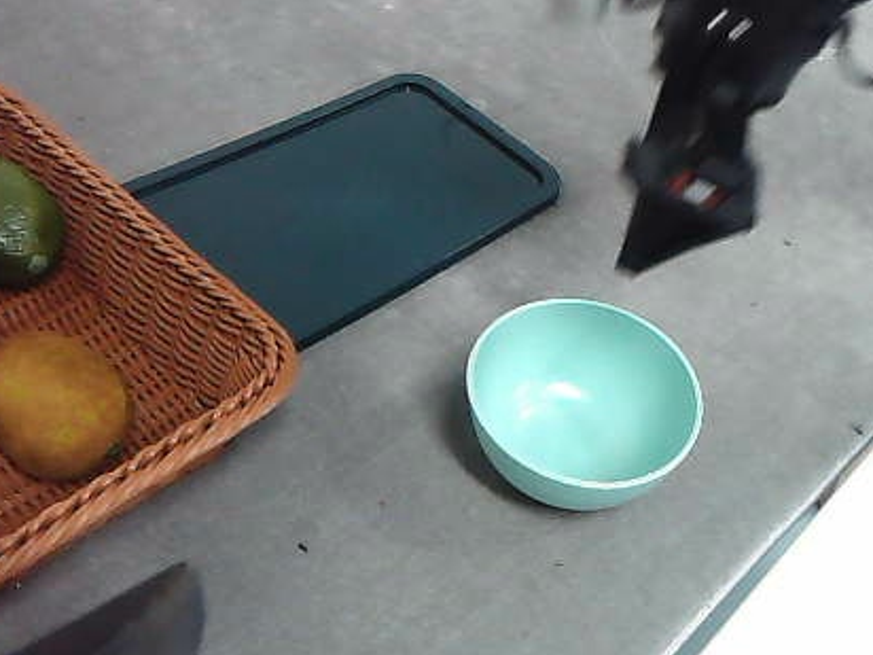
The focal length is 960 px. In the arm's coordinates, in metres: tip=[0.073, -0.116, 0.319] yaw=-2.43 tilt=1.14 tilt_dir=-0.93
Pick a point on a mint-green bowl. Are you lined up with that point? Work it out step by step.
Mint-green bowl: at (581, 403)
Spot straight below the gripper: below the image
Gap right in the image ≈ 0.050 m
Gap up in the image ≈ 0.289 m
Image right, in the arm's axes = (cos(yaw), sin(yaw)) = (cos(-2.43), sin(-2.43)) = (-0.757, -0.653)
Image up, in the arm's axes = (-sin(yaw), cos(yaw)) = (0.653, -0.757)
Move = gap right · image right + gap up · image up = 0.050 · (-0.757, -0.653) + 0.289 · (0.653, -0.757) = (0.151, -0.251) m
Target = tip + move = (0.073, -0.116) + (0.151, -0.251) = (0.224, -0.367) m
Length of the move = √(0.151² + (-0.251)²) = 0.293 m
Lined up (within 0.02 m)? 0.293 ≥ 0.02, so no
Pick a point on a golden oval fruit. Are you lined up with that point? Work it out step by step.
Golden oval fruit: at (51, 408)
Spot straight below the gripper: below the image
Gap right in the image ≈ -0.192 m
Gap up in the image ≈ 0.213 m
Image right, in the arm's axes = (cos(yaw), sin(yaw)) = (cos(-2.43), sin(-2.43)) = (-0.757, -0.653)
Image up, in the arm's axes = (-sin(yaw), cos(yaw)) = (0.653, -0.757)
Move = gap right · image right + gap up · image up = -0.192 · (-0.757, -0.653) + 0.213 · (0.653, -0.757) = (0.284, -0.036) m
Target = tip + move = (0.073, -0.116) + (0.284, -0.036) = (0.357, -0.152) m
Length of the move = √(0.284² + (-0.036)²) = 0.286 m
Lined up (within 0.02 m)? 0.286 ≥ 0.02, so no
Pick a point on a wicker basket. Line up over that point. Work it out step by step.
Wicker basket: at (189, 299)
Spot straight below the gripper: below the image
Gap right in the image ≈ -0.152 m
Gap up in the image ≈ 0.286 m
Image right, in the arm's axes = (cos(yaw), sin(yaw)) = (cos(-2.43), sin(-2.43)) = (-0.757, -0.653)
Image up, in the arm's axes = (-sin(yaw), cos(yaw)) = (0.653, -0.757)
Move = gap right · image right + gap up · image up = -0.152 · (-0.757, -0.653) + 0.286 · (0.653, -0.757) = (0.302, -0.117) m
Target = tip + move = (0.073, -0.116) + (0.302, -0.117) = (0.375, -0.233) m
Length of the move = √(0.302² + (-0.117)²) = 0.324 m
Already lined up (within 0.02 m)? 0.324 ≥ 0.02, so no
